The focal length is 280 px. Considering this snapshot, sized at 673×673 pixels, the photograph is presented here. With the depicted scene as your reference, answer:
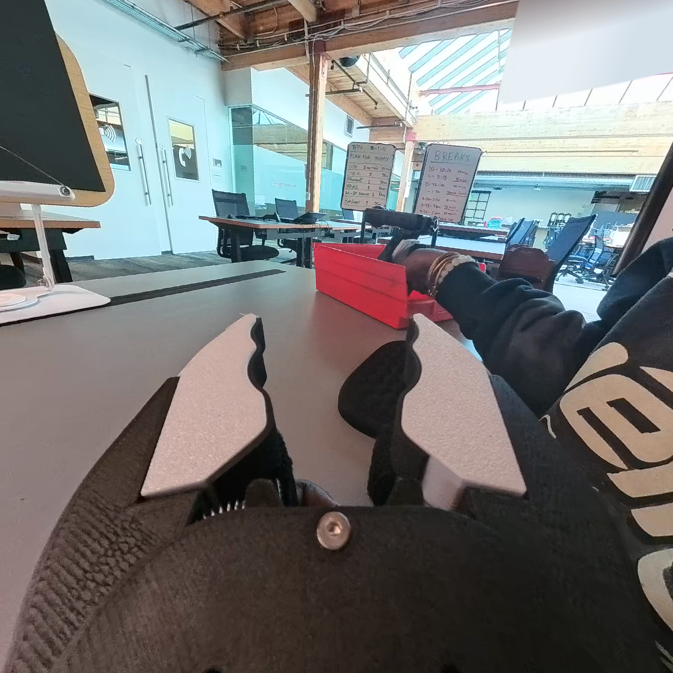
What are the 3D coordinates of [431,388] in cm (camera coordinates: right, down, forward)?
(2.8, 1.5, 8.4)

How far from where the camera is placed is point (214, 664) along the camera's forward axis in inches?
1.44

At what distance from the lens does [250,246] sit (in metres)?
3.149

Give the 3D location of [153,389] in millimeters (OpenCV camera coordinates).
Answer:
(-170, 49, 262)

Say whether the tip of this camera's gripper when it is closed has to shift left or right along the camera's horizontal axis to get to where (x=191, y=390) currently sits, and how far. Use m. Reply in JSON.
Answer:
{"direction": "left", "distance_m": 0.043}

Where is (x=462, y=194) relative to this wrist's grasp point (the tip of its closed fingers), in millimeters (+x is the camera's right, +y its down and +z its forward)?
(617, -683, 1233)

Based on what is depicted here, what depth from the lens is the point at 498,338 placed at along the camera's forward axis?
0.314m

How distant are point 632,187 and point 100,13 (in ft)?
26.716

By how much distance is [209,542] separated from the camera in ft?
0.157

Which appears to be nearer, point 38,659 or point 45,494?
point 38,659

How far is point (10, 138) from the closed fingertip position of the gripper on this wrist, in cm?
52.9

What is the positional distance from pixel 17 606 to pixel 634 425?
0.322 metres

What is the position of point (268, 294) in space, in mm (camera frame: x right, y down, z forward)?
(-141, -86, 586)

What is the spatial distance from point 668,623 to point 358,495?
0.147 meters

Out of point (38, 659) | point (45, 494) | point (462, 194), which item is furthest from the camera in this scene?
point (462, 194)

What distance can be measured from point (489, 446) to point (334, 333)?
0.362 m

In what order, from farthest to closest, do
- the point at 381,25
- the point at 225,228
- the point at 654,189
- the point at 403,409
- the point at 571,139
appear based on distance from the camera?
1. the point at 571,139
2. the point at 381,25
3. the point at 225,228
4. the point at 654,189
5. the point at 403,409

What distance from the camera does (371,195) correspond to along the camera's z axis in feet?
5.003

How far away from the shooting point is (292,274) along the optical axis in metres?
0.793

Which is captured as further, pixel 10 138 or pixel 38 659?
pixel 10 138

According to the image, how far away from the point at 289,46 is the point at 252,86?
868 millimetres

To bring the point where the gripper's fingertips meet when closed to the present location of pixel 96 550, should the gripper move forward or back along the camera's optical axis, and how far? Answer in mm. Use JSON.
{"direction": "back", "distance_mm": 93}

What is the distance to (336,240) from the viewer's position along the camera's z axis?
3751mm

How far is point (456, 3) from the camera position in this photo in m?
3.071

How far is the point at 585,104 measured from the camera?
15.516 feet

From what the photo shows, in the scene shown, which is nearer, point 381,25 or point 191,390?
point 191,390

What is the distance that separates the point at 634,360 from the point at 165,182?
5.691 meters
